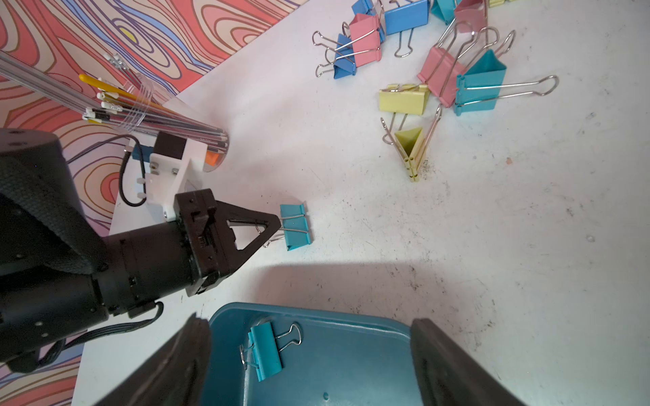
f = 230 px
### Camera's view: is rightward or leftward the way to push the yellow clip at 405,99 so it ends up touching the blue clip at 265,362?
leftward

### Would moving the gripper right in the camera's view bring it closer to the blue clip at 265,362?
no

